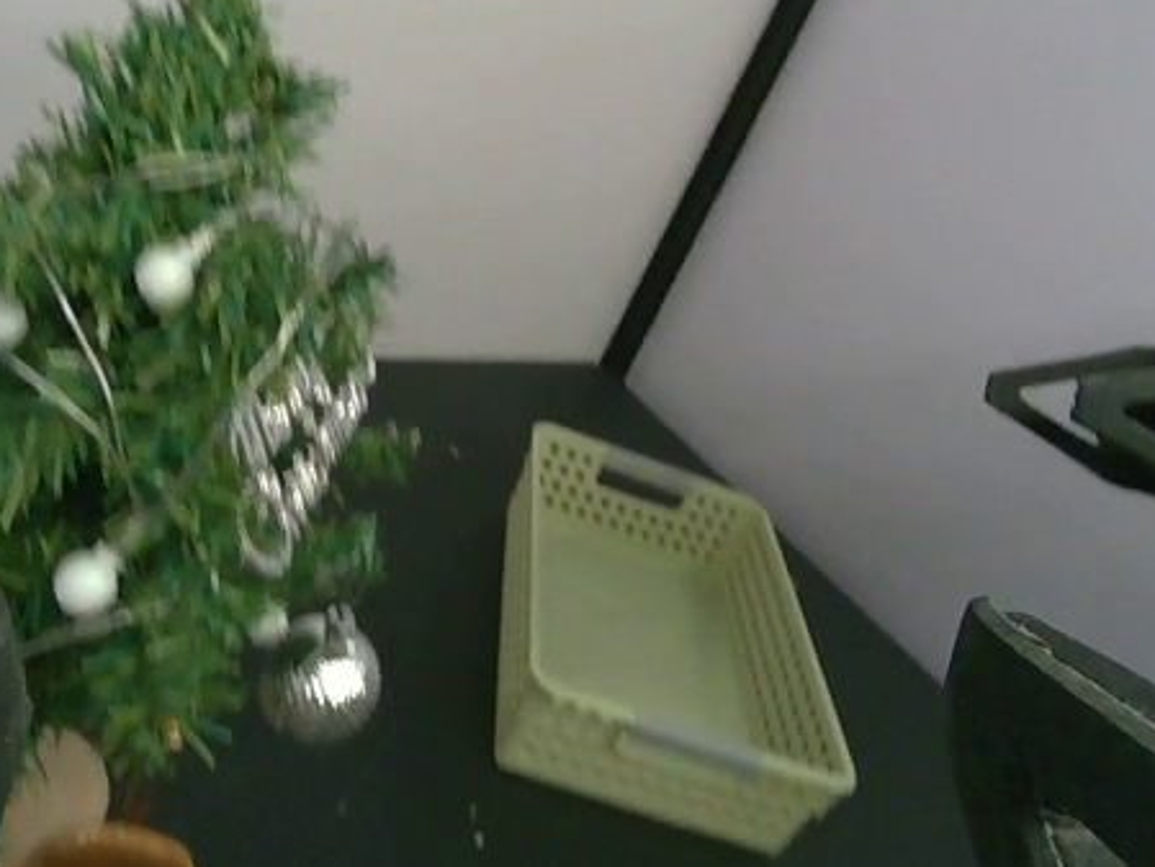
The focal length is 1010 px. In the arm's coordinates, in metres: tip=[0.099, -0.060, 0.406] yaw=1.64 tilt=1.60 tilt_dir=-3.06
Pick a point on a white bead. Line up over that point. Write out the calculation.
White bead: pixel (86, 574)
Spot straight below the gripper: below the picture
Gap right in the picture: about -0.061 m
Gap up in the picture: about 0.135 m
Picture right, in the arm's axes = (cos(yaw), sin(yaw)) = (cos(1.64), sin(1.64)) = (-0.069, 0.998)
Picture up, in the arm's axes = (-sin(yaw), cos(yaw)) = (-0.998, -0.069)
Move = gap right * picture right + gap up * picture up = -0.061 * (-0.069, 0.998) + 0.135 * (-0.998, -0.069) = (-0.131, -0.070) m
Goal = tip + move = (0.099, -0.060) + (-0.131, -0.070) = (-0.032, -0.130) m
Length of the move = sqrt((-0.131)^2 + (-0.070)^2) = 0.149 m
Lined up before the move (within 0.02 m)? 0.149 >= 0.02, so no
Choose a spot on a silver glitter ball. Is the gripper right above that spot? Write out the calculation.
Silver glitter ball: pixel (320, 701)
Spot straight below the gripper: below the picture
Gap right in the picture: about 0.020 m
Gap up in the picture: about 0.213 m
Picture right, in the arm's axes = (cos(yaw), sin(yaw)) = (cos(1.64), sin(1.64)) = (-0.069, 0.998)
Picture up, in the arm's axes = (-sin(yaw), cos(yaw)) = (-0.998, -0.069)
Move = gap right * picture right + gap up * picture up = 0.020 * (-0.069, 0.998) + 0.213 * (-0.998, -0.069) = (-0.214, 0.005) m
Goal = tip + move = (0.099, -0.060) + (-0.214, 0.005) = (-0.115, -0.055) m
Length of the move = sqrt((-0.214)^2 + 0.005^2) = 0.214 m
Lined up (within 0.02 m)? 0.214 >= 0.02, so no
